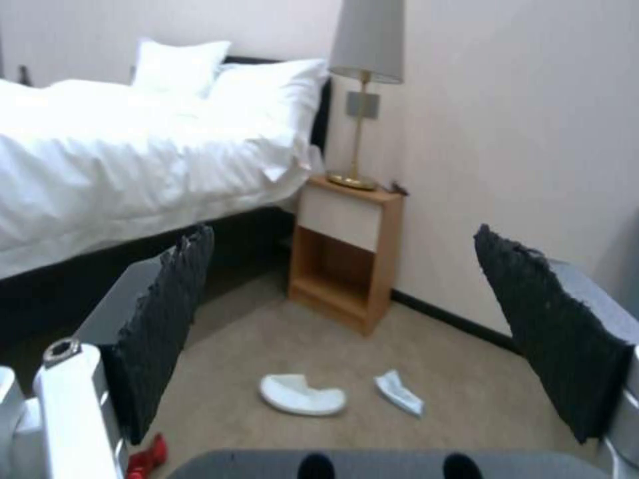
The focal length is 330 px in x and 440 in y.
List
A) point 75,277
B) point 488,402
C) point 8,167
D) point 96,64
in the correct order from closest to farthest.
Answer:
point 8,167
point 75,277
point 488,402
point 96,64

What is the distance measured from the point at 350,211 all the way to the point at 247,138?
1.483ft

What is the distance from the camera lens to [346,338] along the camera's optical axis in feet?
4.297

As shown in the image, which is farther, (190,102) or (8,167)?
(190,102)

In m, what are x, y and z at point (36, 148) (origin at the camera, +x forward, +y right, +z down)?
(0.635, -0.561, -0.136)

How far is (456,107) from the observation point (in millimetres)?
1458

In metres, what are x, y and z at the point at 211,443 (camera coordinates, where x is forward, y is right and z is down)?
(0.814, -0.277, 0.387)

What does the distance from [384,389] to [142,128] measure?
3.032ft

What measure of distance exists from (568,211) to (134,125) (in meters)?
1.553

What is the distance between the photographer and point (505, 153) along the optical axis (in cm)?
138.0

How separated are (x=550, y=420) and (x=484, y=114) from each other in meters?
0.930

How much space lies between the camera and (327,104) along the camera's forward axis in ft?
5.769

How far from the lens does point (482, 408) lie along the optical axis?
109.6cm

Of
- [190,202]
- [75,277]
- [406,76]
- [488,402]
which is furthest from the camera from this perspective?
[406,76]

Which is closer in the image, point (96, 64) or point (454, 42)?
point (454, 42)

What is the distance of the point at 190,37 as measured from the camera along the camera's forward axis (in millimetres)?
2202

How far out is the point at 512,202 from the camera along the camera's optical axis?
4.544 ft

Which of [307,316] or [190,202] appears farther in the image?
[307,316]

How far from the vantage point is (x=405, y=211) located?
1612 millimetres

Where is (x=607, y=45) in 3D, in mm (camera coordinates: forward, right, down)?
(1179, 1042, -530)

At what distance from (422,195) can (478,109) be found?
14.43 inches

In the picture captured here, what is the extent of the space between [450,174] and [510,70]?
388 millimetres

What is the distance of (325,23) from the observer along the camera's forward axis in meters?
1.705
